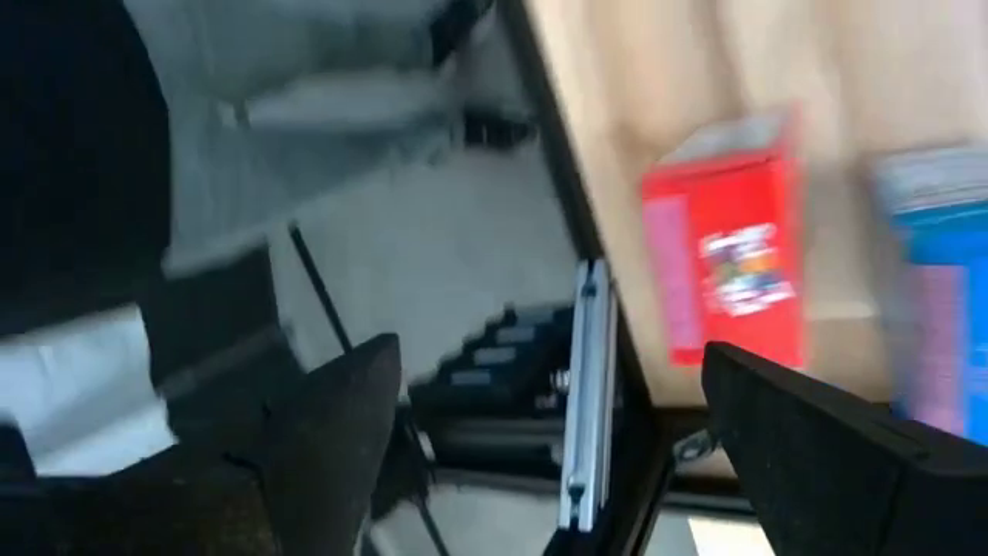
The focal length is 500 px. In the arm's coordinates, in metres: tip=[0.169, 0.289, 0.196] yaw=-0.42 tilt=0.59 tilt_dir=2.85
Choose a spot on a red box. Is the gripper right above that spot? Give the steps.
Red box: pixel (721, 187)
Spot straight below the gripper: (667, 250)
Offset right in the picture ≈ 0.014 m
Offset up in the picture ≈ 0.024 m
Picture right, in the arm's axes = (cos(yaw), sin(yaw)) = (cos(-0.42), sin(-0.42)) = (0.913, -0.408)
Picture up, in the arm's axes = (-sin(yaw), cos(yaw)) = (0.408, 0.913)
Move = offset right × picture right + offset up × picture up = 0.014 × (0.913, -0.408) + 0.024 × (0.408, 0.913) = (0.023, 0.016) m
New position = tip + move = (0.169, 0.289) + (0.023, 0.016) = (0.192, 0.305) m
Distance to move = √(0.023² + 0.016²) = 0.028 m
Lined up (within 0.02 m)? 0.028 ≥ 0.02, so no
